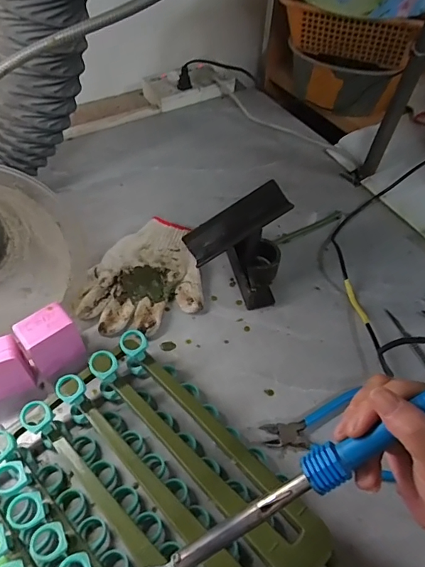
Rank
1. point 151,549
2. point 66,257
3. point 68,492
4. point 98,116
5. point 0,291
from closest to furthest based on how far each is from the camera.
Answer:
point 151,549, point 68,492, point 66,257, point 0,291, point 98,116

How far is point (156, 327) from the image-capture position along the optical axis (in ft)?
1.71

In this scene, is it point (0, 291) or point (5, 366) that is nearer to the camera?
point (5, 366)

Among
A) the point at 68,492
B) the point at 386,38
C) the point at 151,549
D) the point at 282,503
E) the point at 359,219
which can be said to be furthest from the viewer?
the point at 386,38

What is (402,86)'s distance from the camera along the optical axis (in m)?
0.65

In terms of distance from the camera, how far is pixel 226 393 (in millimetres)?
479

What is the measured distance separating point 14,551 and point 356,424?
0.974ft

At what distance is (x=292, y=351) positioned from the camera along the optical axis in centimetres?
51.6

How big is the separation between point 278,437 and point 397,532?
131mm

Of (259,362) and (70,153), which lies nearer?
(259,362)

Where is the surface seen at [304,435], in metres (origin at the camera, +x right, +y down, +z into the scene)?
(0.095, 0.158, 0.445)

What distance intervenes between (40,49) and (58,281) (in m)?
0.25

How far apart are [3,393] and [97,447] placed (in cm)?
12.2

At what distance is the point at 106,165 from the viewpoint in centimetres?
74.6

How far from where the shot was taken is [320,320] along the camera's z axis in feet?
1.81

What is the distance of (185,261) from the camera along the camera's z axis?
0.59 meters

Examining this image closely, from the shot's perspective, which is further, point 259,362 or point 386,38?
point 386,38

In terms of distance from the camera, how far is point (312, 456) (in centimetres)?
28.4

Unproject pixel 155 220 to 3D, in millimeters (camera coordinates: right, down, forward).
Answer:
(-81, -90, 616)

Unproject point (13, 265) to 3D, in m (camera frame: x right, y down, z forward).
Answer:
(-0.246, -0.022, 0.531)

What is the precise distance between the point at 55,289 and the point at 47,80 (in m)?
0.26

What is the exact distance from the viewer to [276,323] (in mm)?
541

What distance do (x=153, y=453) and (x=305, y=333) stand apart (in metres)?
0.23
